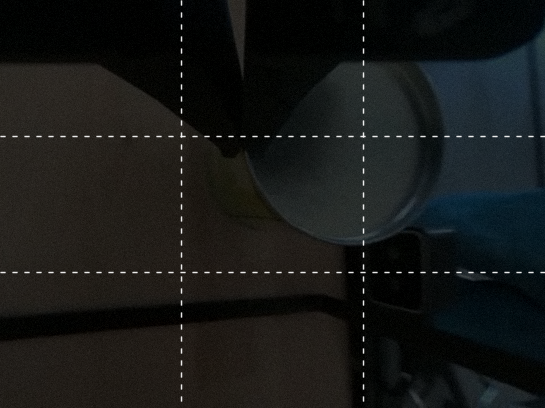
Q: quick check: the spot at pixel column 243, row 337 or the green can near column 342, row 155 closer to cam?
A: the green can near column 342, row 155
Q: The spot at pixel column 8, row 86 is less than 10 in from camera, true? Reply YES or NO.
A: YES
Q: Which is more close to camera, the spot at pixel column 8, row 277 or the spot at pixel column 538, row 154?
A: the spot at pixel column 8, row 277
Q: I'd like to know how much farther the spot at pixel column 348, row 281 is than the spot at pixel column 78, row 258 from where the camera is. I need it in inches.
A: 2.5 in
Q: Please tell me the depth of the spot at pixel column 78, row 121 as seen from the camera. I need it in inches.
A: 6.6 in
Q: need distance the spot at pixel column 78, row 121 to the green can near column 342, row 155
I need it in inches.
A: 4.8 in
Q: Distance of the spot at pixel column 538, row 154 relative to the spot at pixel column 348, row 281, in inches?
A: 72.5 in
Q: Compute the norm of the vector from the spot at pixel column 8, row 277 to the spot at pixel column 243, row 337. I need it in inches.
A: 4.4 in
